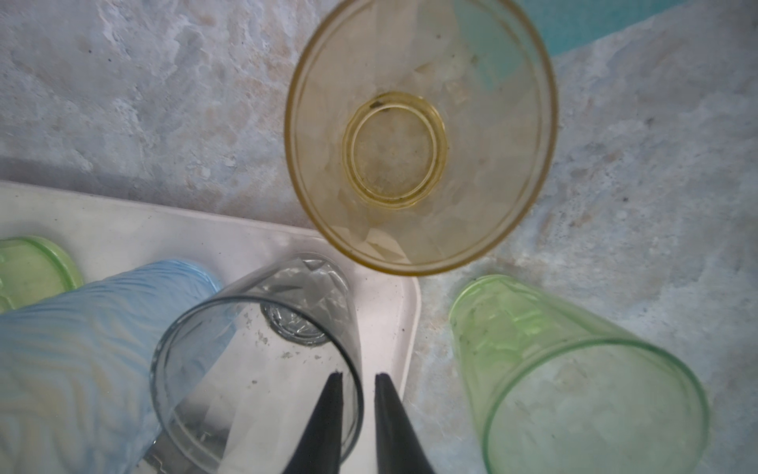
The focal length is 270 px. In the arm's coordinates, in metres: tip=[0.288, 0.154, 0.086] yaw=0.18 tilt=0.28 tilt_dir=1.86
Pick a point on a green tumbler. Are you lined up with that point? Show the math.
Green tumbler: at (51, 277)
Spot straight below the gripper: (364, 388)
Gap right in the picture ≈ -0.190 m
Gap up in the picture ≈ 0.015 m
Picture right, in the arm's axes = (cos(yaw), sin(yaw)) = (cos(0.18), sin(0.18)) = (0.984, 0.179)
Picture up, in the arm's axes = (-sin(yaw), cos(yaw)) = (-0.179, 0.984)
Move = gap right × picture right + gap up × picture up = -0.190 × (0.984, 0.179) + 0.015 × (-0.179, 0.984) = (-0.190, -0.019) m
Goal = tip + move = (0.288, 0.154) + (-0.190, -0.019) = (0.098, 0.135) m
Length of the move = √((-0.190)² + (-0.019)²) = 0.191 m
Lined up (within 0.02 m)? 0.191 ≥ 0.02, so no
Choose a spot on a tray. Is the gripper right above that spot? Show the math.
Tray: at (114, 236)
Spot straight below the gripper: (364, 388)
Gap right in the picture ≈ -0.157 m
Gap up in the picture ≈ 0.038 m
Picture right, in the arm's axes = (cos(yaw), sin(yaw)) = (cos(0.18), sin(0.18)) = (0.984, 0.179)
Picture up, in the arm's axes = (-sin(yaw), cos(yaw)) = (-0.179, 0.984)
Move = gap right × picture right + gap up × picture up = -0.157 × (0.984, 0.179) + 0.038 × (-0.179, 0.984) = (-0.161, 0.009) m
Goal = tip + move = (0.288, 0.154) + (-0.161, 0.009) = (0.127, 0.163) m
Length of the move = √((-0.161)² + 0.009²) = 0.161 m
Lined up (within 0.02 m)? 0.161 ≥ 0.02, so no
